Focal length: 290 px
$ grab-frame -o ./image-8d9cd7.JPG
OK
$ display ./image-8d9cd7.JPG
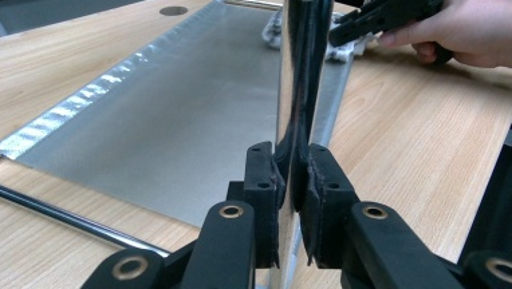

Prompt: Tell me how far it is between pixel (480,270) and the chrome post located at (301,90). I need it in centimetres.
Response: 5.4cm.

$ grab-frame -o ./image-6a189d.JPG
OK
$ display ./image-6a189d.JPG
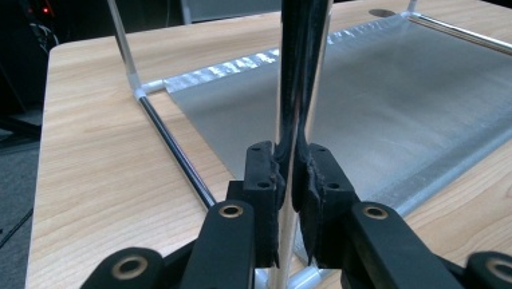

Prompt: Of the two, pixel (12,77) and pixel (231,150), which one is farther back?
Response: Pixel (12,77).

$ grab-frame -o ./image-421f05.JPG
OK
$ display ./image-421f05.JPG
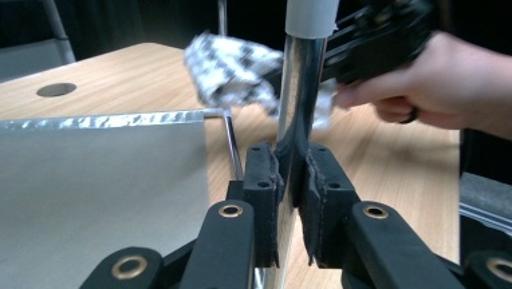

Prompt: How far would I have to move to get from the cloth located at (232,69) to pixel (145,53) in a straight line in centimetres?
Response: 40.5cm.

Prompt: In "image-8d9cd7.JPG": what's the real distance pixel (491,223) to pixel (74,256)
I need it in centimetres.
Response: 30.1cm.

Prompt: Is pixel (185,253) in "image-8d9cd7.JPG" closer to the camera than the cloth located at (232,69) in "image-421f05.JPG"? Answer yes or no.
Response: Yes.

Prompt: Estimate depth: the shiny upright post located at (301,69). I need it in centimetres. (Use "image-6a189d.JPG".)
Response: 7.4cm.

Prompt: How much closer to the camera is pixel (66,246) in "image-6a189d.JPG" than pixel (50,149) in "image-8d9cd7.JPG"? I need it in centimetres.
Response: 7.1cm.

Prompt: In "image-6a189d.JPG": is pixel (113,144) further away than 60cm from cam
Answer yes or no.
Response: No.

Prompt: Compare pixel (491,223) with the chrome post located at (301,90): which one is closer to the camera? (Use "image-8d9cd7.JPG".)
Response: The chrome post located at (301,90).

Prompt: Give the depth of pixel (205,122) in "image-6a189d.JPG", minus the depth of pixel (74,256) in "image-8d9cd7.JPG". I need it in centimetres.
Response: 10.0cm.

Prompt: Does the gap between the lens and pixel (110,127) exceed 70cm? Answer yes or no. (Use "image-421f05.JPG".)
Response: No.

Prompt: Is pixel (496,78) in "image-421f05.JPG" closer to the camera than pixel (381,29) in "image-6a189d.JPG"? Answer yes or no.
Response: Yes.

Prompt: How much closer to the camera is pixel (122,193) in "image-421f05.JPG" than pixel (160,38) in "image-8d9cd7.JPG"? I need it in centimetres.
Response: 17.5cm.

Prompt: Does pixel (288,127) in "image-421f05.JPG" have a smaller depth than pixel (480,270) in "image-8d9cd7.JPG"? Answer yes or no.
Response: No.

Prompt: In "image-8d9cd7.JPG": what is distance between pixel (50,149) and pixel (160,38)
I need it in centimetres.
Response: 23.8cm.

